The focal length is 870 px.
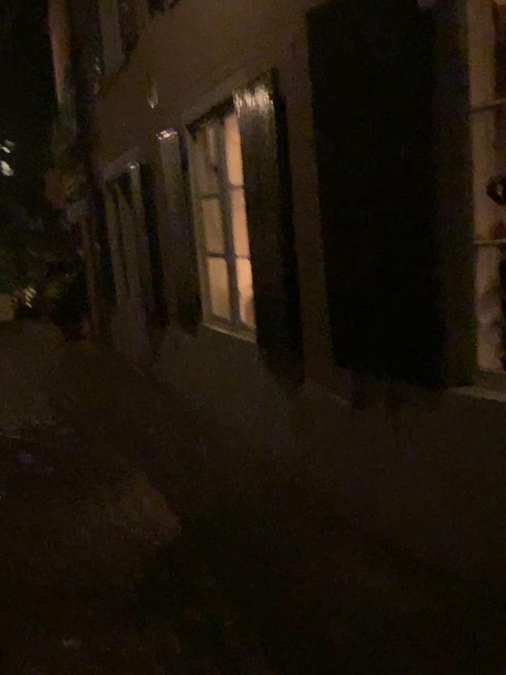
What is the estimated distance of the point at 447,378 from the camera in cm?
338

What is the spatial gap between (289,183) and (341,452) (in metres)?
1.36

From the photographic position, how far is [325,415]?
172 inches

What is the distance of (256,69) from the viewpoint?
462cm

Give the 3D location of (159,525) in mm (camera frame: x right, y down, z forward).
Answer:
(-500, 999, 4561)

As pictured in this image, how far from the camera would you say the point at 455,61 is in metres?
3.23

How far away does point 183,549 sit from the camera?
4.17 m

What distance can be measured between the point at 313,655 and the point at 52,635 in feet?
3.52

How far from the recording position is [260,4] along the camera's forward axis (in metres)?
4.51

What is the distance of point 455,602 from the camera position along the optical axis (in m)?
3.26

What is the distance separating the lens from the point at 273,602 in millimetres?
3467

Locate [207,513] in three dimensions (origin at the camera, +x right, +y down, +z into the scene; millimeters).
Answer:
(-246, 957, 4688)

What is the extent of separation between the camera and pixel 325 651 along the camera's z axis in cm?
302

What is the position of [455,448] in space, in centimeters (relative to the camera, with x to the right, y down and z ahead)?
(78, 42, 336)
